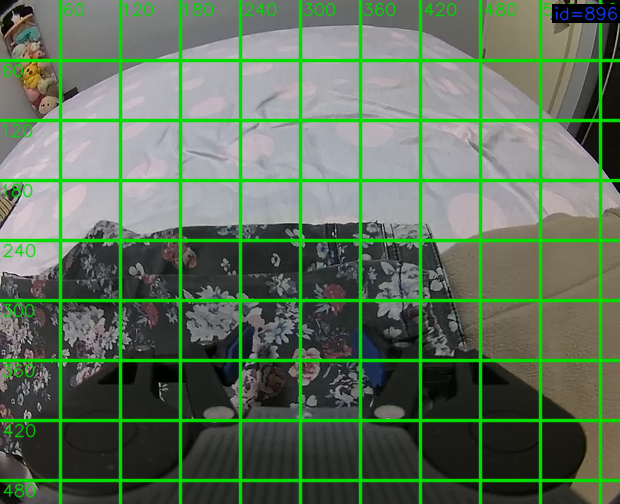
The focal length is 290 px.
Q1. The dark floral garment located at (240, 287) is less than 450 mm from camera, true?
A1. yep

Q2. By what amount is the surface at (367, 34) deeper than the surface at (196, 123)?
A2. I'd say 261 mm.

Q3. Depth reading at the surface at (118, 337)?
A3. It's 178 mm away.

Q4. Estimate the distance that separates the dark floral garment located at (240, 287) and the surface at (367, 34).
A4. ~831 mm

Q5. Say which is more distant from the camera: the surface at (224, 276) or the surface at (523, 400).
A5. The surface at (224, 276) is the more distant one.

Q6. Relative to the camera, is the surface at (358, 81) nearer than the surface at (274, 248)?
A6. nope

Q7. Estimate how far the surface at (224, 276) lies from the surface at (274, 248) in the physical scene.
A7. Looks like 39 mm.

